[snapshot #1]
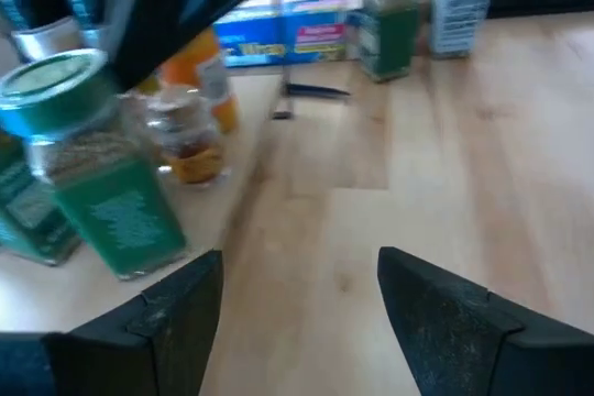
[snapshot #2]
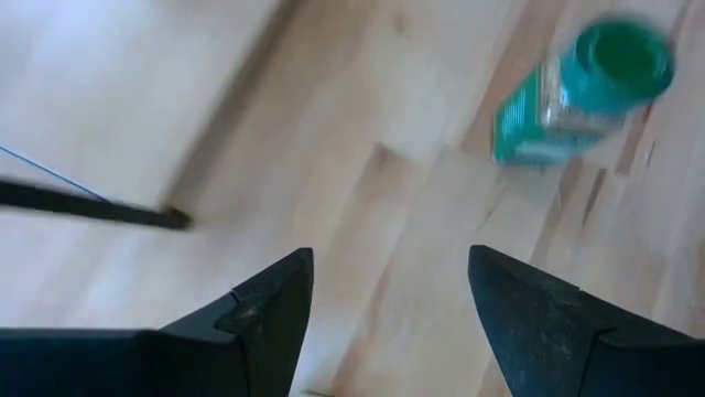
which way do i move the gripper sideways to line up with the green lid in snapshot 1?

left

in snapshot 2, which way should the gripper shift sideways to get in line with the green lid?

right

